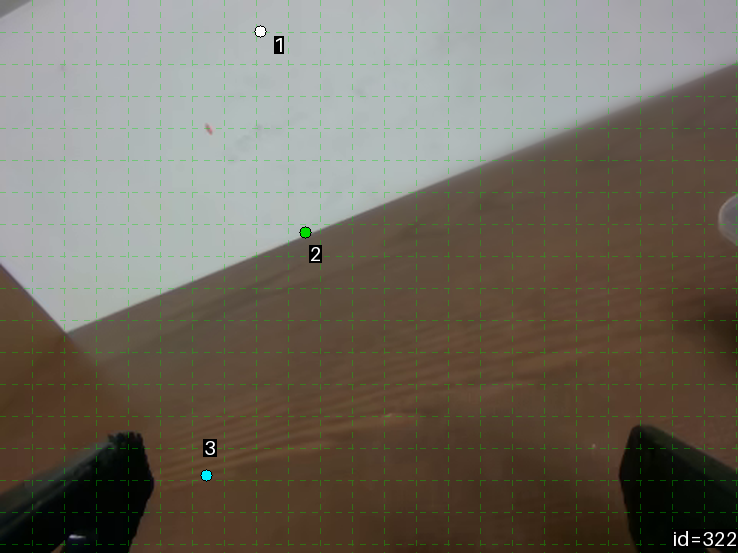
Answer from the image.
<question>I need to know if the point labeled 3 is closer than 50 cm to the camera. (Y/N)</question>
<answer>Y</answer>
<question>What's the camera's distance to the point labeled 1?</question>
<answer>It's about 53.7 cm away.</answer>
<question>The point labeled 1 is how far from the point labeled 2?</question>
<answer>Approximately 24.3 cm.</answer>
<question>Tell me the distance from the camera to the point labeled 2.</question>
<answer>I'd say 66.0 cm.</answer>
